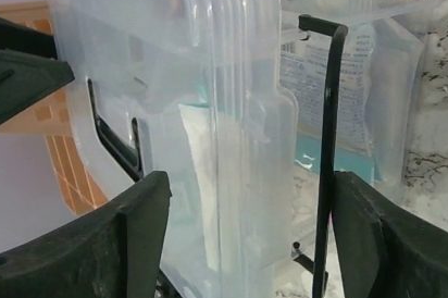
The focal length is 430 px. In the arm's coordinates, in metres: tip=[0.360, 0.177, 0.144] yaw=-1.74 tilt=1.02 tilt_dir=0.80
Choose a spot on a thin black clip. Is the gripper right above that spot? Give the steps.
Thin black clip: pixel (328, 190)
Where the gripper would land: (259, 174)
Gap right in the image ≈ 0.019 m
Gap up in the image ≈ -0.003 m
Image right, in the arm's axes = (cos(yaw), sin(yaw)) = (cos(-1.74), sin(-1.74)) = (-0.168, -0.986)
Image up, in the arm's axes = (-sin(yaw), cos(yaw)) = (0.986, -0.168)
Move = gap right * image right + gap up * image up = 0.019 * (-0.168, -0.986) + (-0.003) * (0.986, -0.168) = (-0.006, -0.018) m
New position = tip + move = (0.360, 0.177) + (-0.006, -0.018) = (0.354, 0.159) m
Distance to move = sqrt((-0.006)^2 + (-0.018)^2) = 0.019 m
Lined up (within 0.02 m)? 0.019 < 0.02, so yes
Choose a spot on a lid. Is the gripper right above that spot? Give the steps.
Lid: pixel (166, 11)
Where the gripper would land: (259, 174)
Gap right in the image ≈ -0.040 m
Gap up in the image ≈ 0.053 m
Image right, in the arm's axes = (cos(yaw), sin(yaw)) = (cos(-1.74), sin(-1.74)) = (-0.168, -0.986)
Image up, in the arm's axes = (-sin(yaw), cos(yaw)) = (0.986, -0.168)
Move = gap right * image right + gap up * image up = -0.040 * (-0.168, -0.986) + 0.053 * (0.986, -0.168) = (0.059, 0.031) m
New position = tip + move = (0.360, 0.177) + (0.059, 0.031) = (0.419, 0.208) m
Distance to move = sqrt(0.059^2 + 0.031^2) = 0.067 m
Lined up (within 0.02 m)? 0.067 >= 0.02, so no
